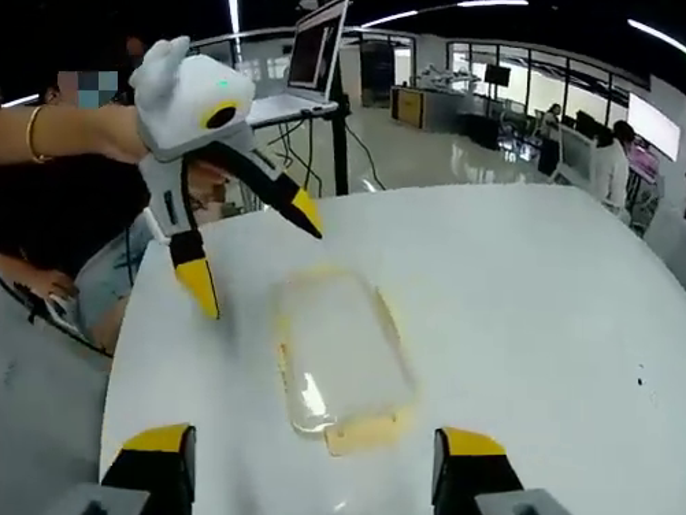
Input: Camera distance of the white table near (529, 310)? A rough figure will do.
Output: 29 centimetres from the camera.
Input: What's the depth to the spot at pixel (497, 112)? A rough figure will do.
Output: The camera is 375 centimetres from the spot at pixel (497, 112).
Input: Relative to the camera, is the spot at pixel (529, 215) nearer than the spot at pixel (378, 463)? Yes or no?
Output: no
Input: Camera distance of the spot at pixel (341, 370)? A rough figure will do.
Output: I'd say 23 centimetres.
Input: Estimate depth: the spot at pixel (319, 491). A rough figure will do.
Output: Maybe 15 centimetres.
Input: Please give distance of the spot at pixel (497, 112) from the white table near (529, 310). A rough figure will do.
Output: Roughly 480 centimetres.
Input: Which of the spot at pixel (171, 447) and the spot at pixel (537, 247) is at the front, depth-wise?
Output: That would be the spot at pixel (171, 447).
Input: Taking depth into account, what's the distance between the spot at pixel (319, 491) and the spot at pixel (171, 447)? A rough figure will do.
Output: About 13 centimetres apart.
